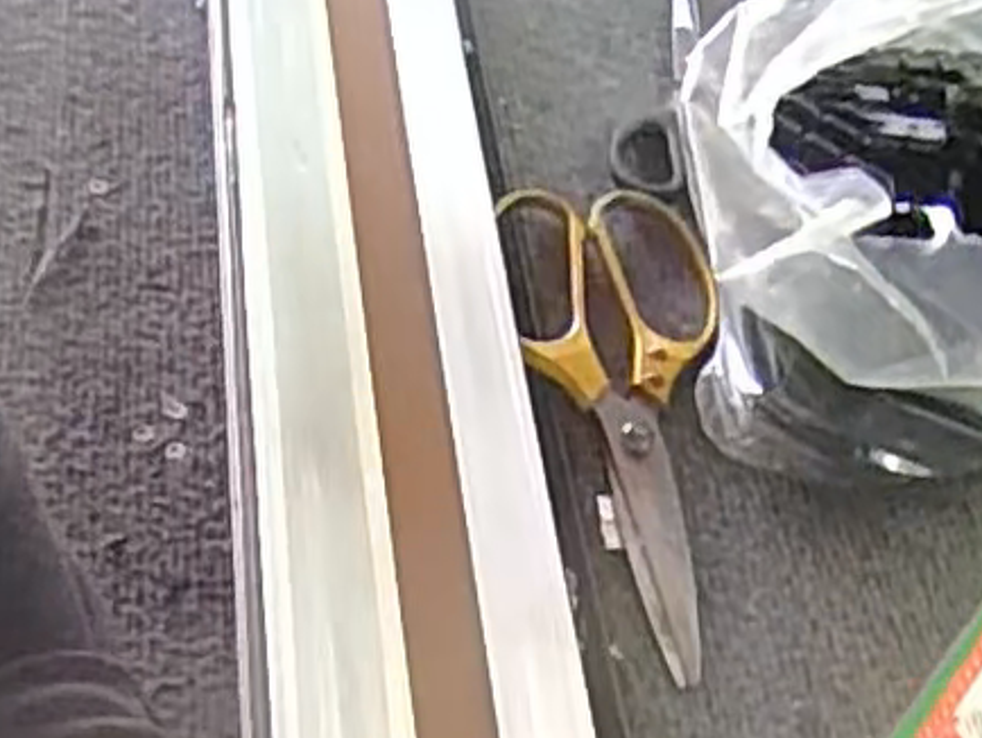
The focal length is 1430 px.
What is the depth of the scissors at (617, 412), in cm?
48.3
